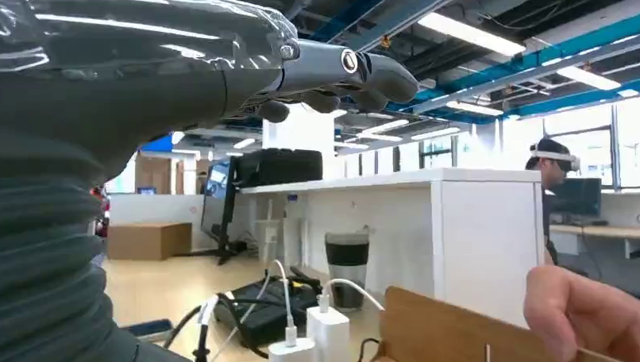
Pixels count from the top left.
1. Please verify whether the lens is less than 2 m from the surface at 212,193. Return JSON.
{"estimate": true}
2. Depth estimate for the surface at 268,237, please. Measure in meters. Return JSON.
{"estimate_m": 1.163}
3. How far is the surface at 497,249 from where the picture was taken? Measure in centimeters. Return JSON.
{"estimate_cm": 42.0}
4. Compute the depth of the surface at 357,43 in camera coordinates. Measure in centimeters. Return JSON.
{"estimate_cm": 353.7}
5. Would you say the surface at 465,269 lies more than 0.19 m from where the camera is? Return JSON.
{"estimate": true}
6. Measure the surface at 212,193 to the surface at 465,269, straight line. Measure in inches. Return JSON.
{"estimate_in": 46.9}
